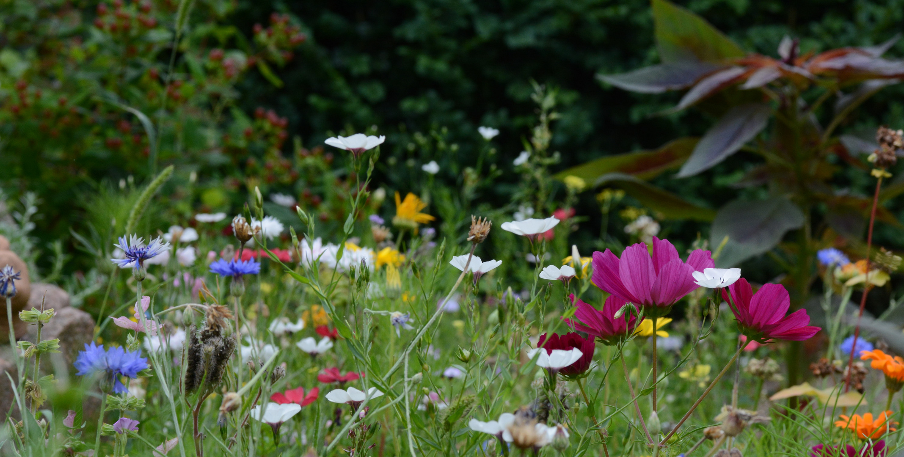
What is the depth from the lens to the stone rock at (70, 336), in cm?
136.1
